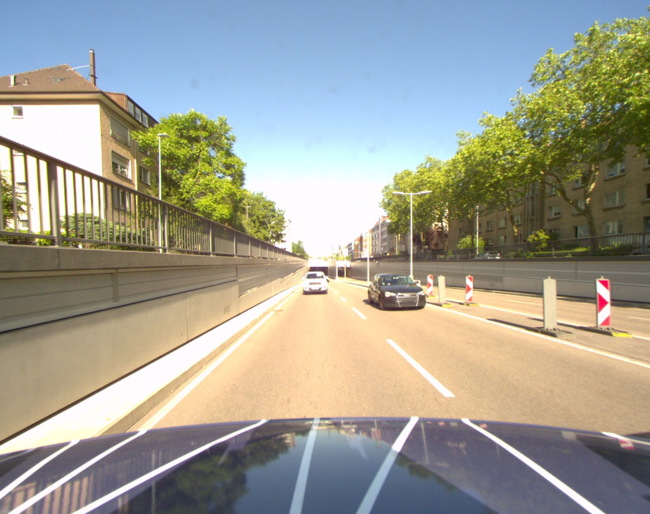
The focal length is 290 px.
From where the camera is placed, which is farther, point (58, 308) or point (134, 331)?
point (134, 331)

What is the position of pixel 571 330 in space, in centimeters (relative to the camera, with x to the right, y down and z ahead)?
(624, 189, 742)

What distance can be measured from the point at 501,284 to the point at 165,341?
23.8m

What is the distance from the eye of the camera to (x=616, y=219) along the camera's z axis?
91.5 ft

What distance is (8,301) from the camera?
8.00 feet

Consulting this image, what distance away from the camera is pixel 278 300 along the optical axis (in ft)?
53.1

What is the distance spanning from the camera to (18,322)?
250 cm

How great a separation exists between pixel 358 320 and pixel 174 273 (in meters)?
6.41

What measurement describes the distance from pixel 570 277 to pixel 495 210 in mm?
33949

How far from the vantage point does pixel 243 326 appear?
8.46 m

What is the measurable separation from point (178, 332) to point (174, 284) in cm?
93

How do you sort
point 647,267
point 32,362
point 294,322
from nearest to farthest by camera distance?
1. point 32,362
2. point 294,322
3. point 647,267

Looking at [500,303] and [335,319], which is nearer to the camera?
[335,319]

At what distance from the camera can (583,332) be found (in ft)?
24.0

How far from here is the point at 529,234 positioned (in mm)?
38638

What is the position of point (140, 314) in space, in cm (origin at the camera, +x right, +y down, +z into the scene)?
(-277, 86, 422)

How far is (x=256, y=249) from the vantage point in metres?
14.1

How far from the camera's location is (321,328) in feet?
28.4

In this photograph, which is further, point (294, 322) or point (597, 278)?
point (597, 278)

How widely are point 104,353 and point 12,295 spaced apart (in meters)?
1.32

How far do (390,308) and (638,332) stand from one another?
6.79m

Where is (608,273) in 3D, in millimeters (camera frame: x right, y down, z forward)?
(13704, 859, 14371)

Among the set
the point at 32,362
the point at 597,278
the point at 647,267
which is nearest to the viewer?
the point at 32,362
